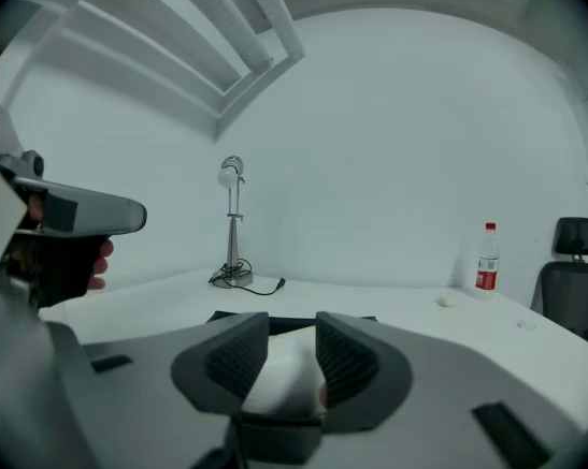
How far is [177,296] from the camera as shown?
1.338ft

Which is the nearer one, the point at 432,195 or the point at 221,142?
the point at 432,195

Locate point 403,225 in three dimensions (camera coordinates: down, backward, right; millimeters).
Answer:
(-28, -493, 371)

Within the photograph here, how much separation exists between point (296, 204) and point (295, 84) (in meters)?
0.61

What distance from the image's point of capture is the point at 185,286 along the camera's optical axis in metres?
0.49

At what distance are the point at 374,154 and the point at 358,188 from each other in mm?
143

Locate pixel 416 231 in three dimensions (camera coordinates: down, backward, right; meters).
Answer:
(-0.009, -0.478, 0.413)

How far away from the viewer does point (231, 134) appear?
75.2cm

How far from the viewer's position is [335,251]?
579 mm

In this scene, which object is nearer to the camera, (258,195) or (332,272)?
(332,272)

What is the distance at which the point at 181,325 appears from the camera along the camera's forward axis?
0.923ft

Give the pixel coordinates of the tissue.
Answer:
[282, 380]

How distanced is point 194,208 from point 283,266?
514 millimetres

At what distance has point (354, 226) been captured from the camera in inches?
21.81

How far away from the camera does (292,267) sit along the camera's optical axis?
64.0cm

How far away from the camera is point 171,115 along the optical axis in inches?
20.71

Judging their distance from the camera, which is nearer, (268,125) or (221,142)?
(268,125)

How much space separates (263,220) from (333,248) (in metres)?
0.31
